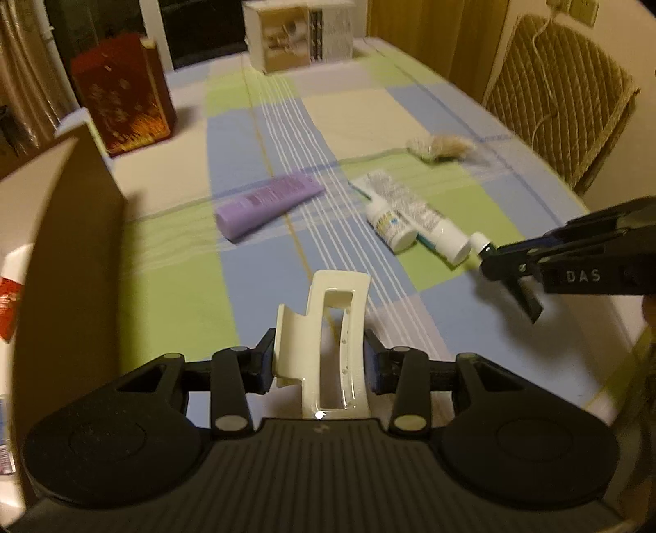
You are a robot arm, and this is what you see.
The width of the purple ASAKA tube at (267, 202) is 0.032 metres.
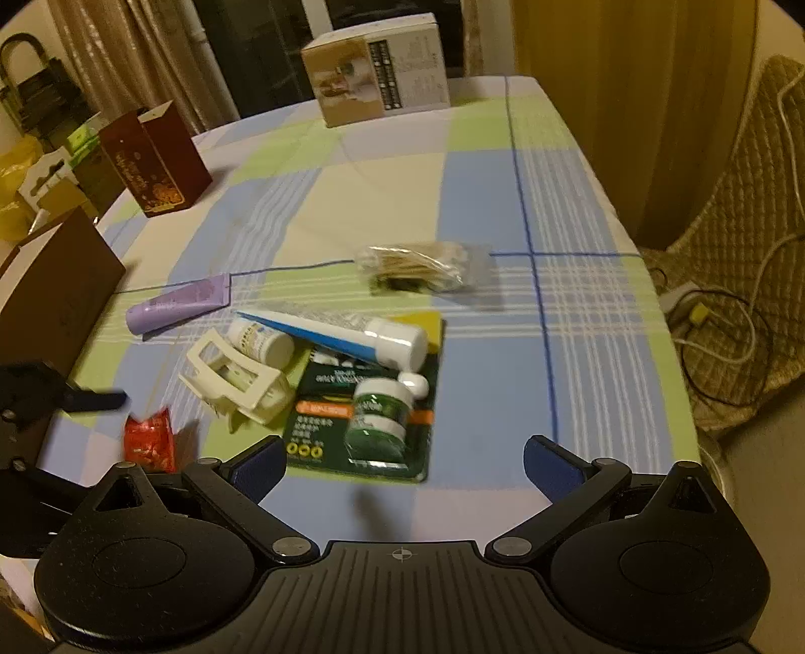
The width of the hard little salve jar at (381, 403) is 0.029 metres.
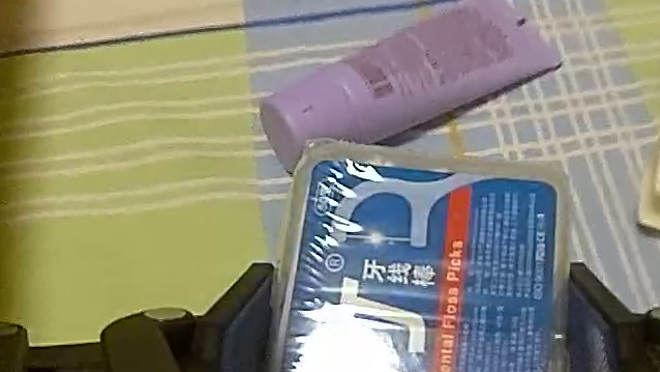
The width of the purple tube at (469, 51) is 0.033 metres.
